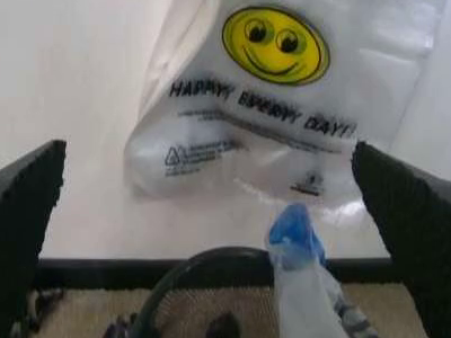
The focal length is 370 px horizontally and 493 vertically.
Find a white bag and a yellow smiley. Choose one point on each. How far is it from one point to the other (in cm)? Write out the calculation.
White bag: pixel (295, 41), depth ≈ 39.7 cm
Yellow smiley: pixel (267, 41), depth ≈ 40.4 cm
Gap in the image plane ≈ 2.9 cm
Depth gap = 40.4 − 39.7 = 0.7 cm
Total distance = √(gap in the image plane² + depth gap²) = √(2.9² + 0.7²) = 3.0 cm
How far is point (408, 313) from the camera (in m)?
0.688
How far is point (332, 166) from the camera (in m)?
0.456
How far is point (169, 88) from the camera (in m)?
0.400
